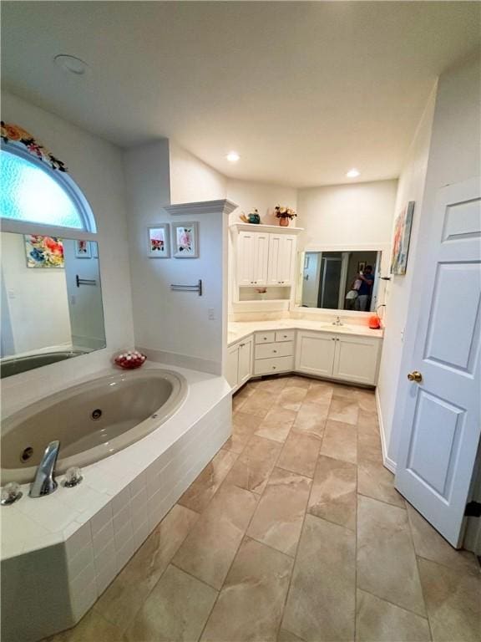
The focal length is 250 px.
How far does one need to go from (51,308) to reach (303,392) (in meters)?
2.89

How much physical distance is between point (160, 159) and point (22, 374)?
2218 millimetres

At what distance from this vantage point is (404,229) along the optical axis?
2.10 m

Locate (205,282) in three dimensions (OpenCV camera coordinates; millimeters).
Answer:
(-351, -384, 2488)

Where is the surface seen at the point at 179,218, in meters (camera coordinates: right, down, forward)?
(-0.60, -1.00, 2.47)

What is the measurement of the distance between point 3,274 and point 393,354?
322 centimetres

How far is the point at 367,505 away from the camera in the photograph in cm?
173

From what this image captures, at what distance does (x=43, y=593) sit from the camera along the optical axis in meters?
1.06

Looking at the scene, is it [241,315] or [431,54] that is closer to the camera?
[431,54]

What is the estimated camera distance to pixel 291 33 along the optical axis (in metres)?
1.27

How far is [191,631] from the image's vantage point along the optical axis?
3.67 feet

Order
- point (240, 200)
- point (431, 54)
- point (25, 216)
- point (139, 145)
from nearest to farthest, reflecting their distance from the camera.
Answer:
point (431, 54)
point (25, 216)
point (139, 145)
point (240, 200)

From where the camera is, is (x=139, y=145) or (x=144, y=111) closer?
(x=144, y=111)

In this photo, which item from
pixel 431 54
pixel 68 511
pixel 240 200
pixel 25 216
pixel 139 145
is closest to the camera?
pixel 68 511

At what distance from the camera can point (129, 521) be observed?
1357 millimetres

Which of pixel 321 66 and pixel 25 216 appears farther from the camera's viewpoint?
pixel 25 216

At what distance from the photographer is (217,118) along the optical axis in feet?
6.61

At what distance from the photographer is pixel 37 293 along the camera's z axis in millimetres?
2045

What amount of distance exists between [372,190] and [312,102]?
2.07m

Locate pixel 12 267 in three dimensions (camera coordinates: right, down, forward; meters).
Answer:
(-1.67, -0.39, 1.85)

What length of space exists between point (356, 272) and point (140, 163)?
119 inches

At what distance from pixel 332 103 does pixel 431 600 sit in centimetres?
300

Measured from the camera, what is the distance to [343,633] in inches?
44.1
